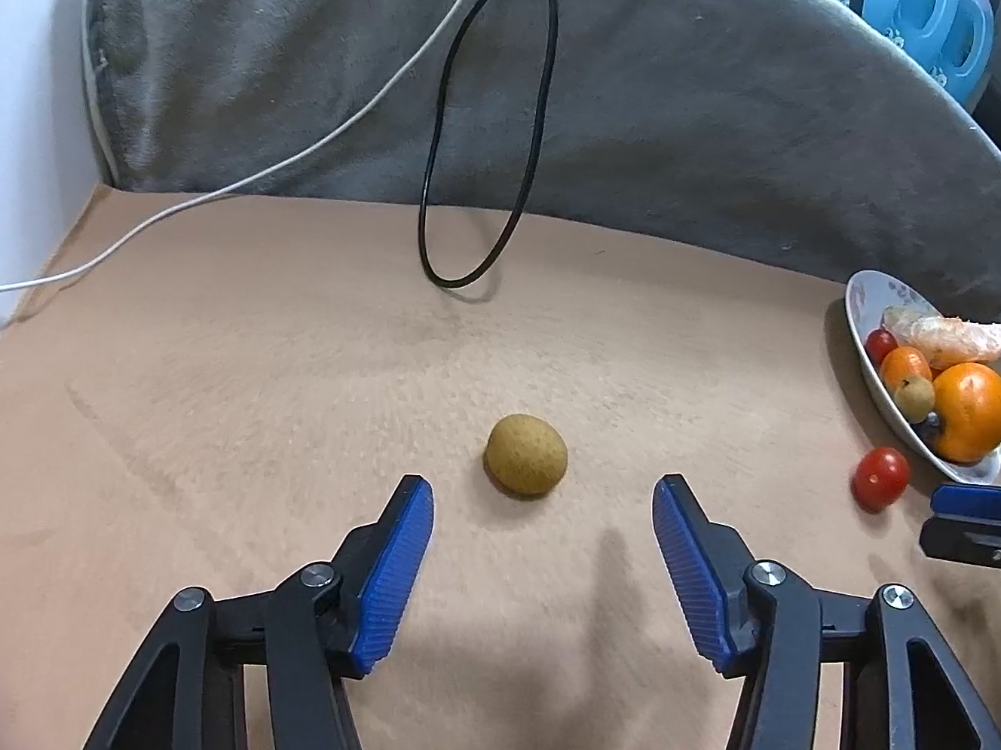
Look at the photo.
> What's the grasp width for the small tan round fruit?
about 27mm
> Using depth, how far is the plate at x=866, y=297 from the grey cushioned backrest at x=478, y=53?
about 290mm
> Which has the larger depth value, the small tan round fruit or the plate?
the plate
